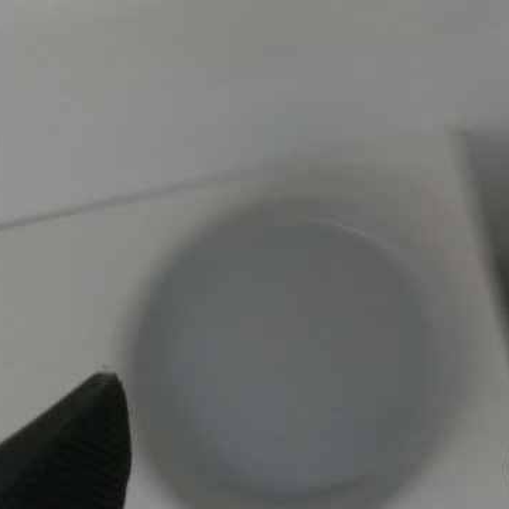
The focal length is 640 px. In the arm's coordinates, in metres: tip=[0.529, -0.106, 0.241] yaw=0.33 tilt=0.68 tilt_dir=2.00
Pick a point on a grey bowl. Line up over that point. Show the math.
Grey bowl: pixel (282, 355)
Spot straight below the gripper: (332, 458)
Gap right in the image ≈ -0.027 m
Gap up in the image ≈ 0.056 m
Image right, in the arm's axes = (cos(yaw), sin(yaw)) = (cos(0.33), sin(0.33)) = (0.946, 0.324)
Image up, in the arm's axes = (-sin(yaw), cos(yaw)) = (-0.324, 0.946)
Move = gap right × image right + gap up × image up = -0.027 × (0.946, 0.324) + 0.056 × (-0.324, 0.946) = (-0.044, 0.044) m
New position = tip + move = (0.529, -0.106) + (-0.044, 0.044) = (0.485, -0.062) m
Length of the move = √((-0.044)² + 0.044²) = 0.062 m
Lined up already (within 0.02 m)? 0.062 ≥ 0.02, so no
